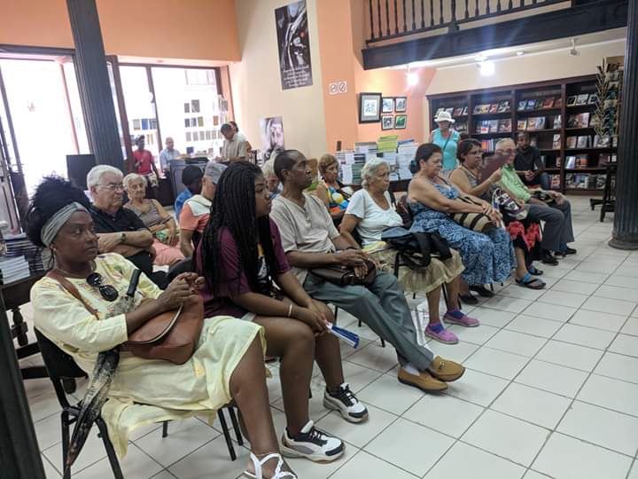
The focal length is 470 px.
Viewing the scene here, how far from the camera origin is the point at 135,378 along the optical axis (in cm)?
165

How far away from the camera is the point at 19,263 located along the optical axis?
2.53m

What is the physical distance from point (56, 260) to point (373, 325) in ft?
4.83

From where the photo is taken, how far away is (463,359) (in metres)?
2.70

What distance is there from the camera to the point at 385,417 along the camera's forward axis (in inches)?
87.3

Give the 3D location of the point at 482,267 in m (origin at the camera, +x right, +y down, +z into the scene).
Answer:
(1.13, 0.19, 3.24)

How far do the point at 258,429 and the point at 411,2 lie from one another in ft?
27.1

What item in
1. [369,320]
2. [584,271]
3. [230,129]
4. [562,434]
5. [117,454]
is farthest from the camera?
[230,129]

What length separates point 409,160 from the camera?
543cm

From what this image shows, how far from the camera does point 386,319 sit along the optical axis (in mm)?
2373

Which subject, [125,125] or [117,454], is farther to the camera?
[125,125]

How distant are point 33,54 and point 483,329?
7.54m

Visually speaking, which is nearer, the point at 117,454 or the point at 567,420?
the point at 117,454

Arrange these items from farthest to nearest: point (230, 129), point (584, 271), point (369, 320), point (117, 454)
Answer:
point (230, 129) → point (584, 271) → point (369, 320) → point (117, 454)

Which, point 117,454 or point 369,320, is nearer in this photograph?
point 117,454

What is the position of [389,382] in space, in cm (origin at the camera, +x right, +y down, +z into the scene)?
(38, 77, 252)

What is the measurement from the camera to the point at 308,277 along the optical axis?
249 centimetres

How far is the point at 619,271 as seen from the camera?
13.0 ft

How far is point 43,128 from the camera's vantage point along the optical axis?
7.78m

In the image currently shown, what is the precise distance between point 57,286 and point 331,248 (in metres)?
1.47

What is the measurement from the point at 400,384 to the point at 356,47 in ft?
21.6

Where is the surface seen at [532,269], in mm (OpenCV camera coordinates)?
(1832, 254, 3996)

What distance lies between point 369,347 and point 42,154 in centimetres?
717
